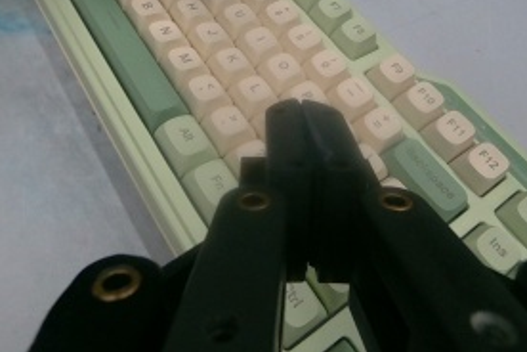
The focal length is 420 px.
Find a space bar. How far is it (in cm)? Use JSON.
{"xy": [153, 96], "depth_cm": 17.1}
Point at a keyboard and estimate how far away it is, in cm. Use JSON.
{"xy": [191, 50], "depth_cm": 18.9}
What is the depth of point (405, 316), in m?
0.057
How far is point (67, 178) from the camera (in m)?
0.172
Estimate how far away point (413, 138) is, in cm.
17.6
